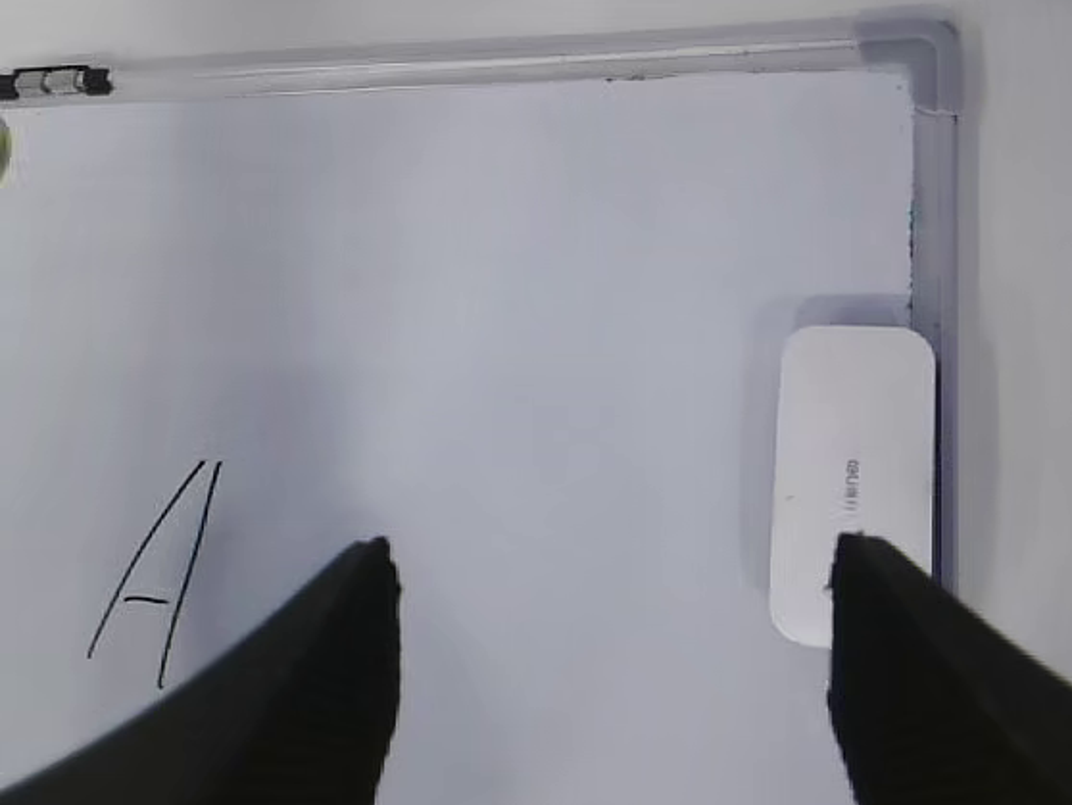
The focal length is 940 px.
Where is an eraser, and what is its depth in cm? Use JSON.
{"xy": [850, 477], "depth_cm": 38.9}
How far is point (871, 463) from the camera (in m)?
0.388
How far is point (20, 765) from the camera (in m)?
0.477
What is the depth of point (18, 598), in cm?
49.6
